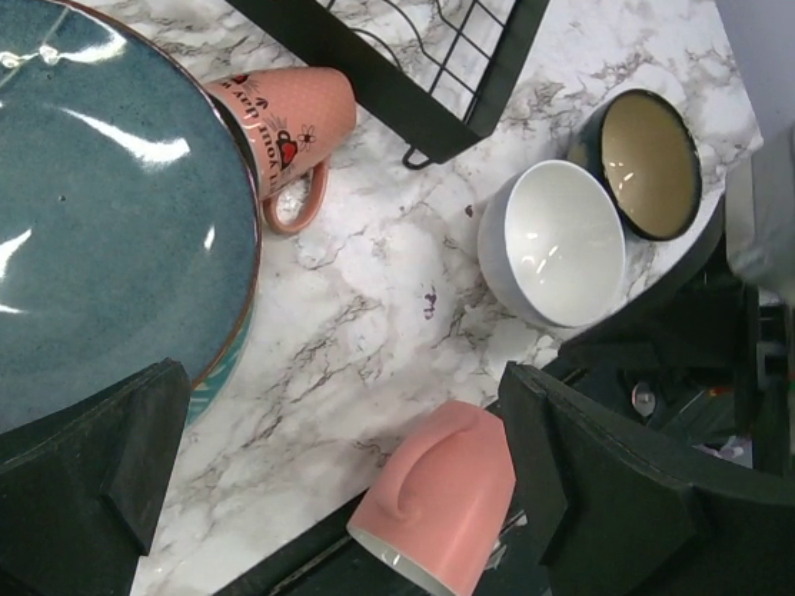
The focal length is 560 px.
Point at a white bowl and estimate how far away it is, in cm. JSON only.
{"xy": [552, 252], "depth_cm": 45.0}
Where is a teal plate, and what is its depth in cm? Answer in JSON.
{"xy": [82, 227], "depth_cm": 27.5}
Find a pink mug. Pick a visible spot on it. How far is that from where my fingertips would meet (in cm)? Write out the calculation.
Where the fingertips would meet: at (342, 376), depth ≈ 14.9 cm
Pink mug: at (431, 516), depth ≈ 30.9 cm
Forward = object depth - fingertip depth = 30.9 - 14.9 = 16.0 cm
Right of the fingertips ≈ 4.2 cm
Down from the fingertips ≈ 9.8 cm
Straight-line distance = sqrt(forward^2 + right^2 + down^2) = sqrt(16.0^2 + 4.2^2 + 9.8^2) = 19.2 cm
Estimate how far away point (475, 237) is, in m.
0.44
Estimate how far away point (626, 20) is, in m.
0.55
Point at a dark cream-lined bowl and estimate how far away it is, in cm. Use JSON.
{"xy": [638, 147], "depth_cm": 47.6}
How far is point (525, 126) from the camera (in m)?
0.47
